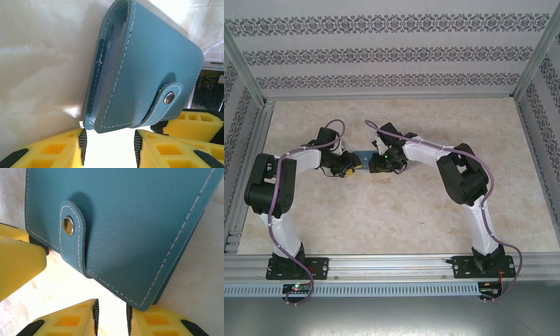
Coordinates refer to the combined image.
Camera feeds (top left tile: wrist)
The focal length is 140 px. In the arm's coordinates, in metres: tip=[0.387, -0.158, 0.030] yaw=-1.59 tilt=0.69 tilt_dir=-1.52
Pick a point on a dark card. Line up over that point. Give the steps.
Dark card: at (210, 84)
Spot straight below the gripper: (98, 124)
Error right in the picture ≈ 0.147 m
Error up in the picture ≈ 0.004 m
Picture right, in the arm's axes = (cos(yaw), sin(yaw)) = (cos(-1.59), sin(-1.59)) = (-0.019, -1.000)
Picture up, in the arm's axes = (-sin(yaw), cos(yaw)) = (1.000, -0.019)
Move = error right * picture right + error up * picture up = 0.147 * (-0.019, -1.000) + 0.004 * (1.000, -0.019) = (0.001, -0.147) m
New position = tip + move = (0.387, -0.158) + (0.001, -0.147) = (0.388, -0.305) m
Length of the move = sqrt(0.001^2 + (-0.147)^2) = 0.147 m
Lined up before moving (within 0.02 m)? 0.147 >= 0.02, so no
